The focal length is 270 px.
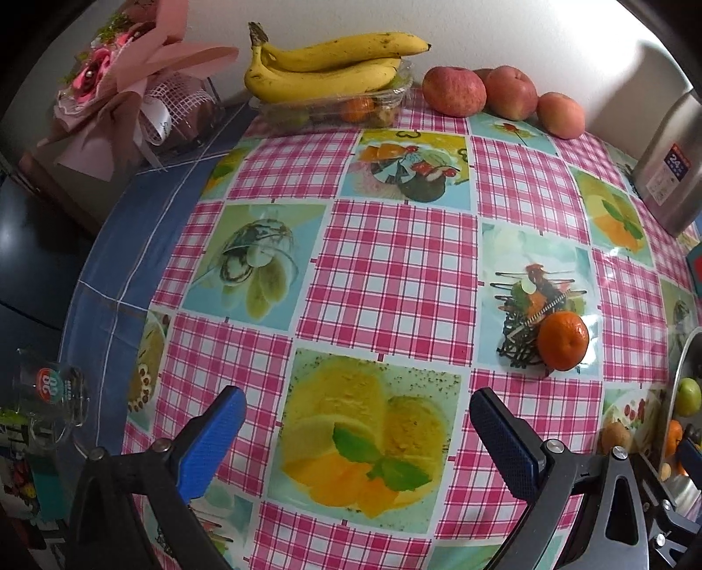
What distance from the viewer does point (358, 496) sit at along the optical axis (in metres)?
0.145

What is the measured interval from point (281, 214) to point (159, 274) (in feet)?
0.485

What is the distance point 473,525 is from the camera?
0.125 metres

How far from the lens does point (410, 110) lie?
0.866 feet

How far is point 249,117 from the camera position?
31.1cm

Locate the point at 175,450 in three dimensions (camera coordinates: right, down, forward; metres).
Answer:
(-0.055, 0.043, 0.060)

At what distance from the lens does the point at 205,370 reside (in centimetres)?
18.7

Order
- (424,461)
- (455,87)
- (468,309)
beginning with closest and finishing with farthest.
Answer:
(424,461) < (468,309) < (455,87)

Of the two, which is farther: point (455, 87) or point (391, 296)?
point (455, 87)

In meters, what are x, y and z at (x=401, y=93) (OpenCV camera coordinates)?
(0.047, -0.222, 0.209)

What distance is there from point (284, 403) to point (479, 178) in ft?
0.822

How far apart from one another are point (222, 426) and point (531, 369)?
0.187 m

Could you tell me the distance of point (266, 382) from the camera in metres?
0.178

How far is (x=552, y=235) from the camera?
18.4cm

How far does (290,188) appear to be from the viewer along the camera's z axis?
23.3 centimetres

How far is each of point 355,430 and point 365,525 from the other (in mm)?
70

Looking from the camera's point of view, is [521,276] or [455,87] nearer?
[521,276]
